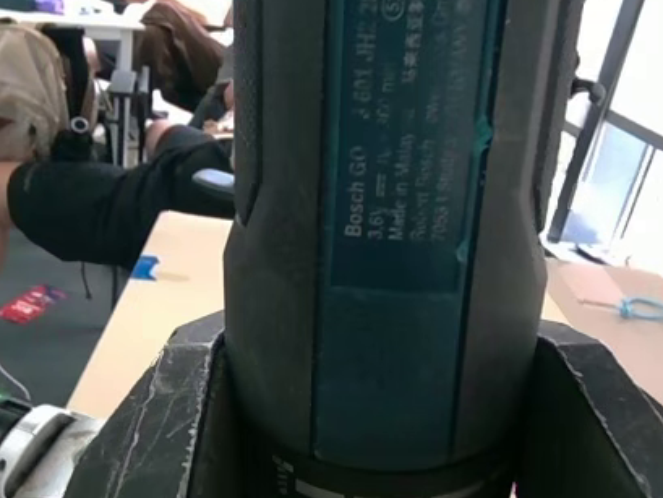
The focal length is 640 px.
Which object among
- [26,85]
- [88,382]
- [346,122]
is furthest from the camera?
[26,85]

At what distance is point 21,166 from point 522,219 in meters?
1.360

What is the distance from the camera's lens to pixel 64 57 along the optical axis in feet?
4.414

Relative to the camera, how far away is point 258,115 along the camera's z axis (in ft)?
0.207

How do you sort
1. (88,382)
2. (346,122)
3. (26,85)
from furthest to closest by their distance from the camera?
(26,85) > (88,382) > (346,122)

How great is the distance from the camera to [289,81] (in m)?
0.060

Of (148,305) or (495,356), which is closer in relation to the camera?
(495,356)

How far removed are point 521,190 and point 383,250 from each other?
15 millimetres

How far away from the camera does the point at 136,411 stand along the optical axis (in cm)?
6.6

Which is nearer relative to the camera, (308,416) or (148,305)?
(308,416)

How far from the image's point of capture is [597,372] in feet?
0.229

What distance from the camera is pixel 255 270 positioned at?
68mm

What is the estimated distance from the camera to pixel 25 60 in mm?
1220

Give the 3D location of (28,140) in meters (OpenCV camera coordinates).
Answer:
(-0.611, -0.219, 1.264)

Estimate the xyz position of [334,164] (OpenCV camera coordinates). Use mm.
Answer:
(0, -8, 60)

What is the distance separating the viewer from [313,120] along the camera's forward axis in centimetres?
6.0

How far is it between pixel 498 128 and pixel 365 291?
0.79 inches

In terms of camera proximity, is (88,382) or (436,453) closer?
(436,453)

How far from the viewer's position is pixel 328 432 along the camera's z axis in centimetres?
7.0

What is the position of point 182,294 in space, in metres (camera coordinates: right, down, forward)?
(-0.124, 0.037, 0.523)

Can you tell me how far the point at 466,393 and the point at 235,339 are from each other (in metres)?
0.027
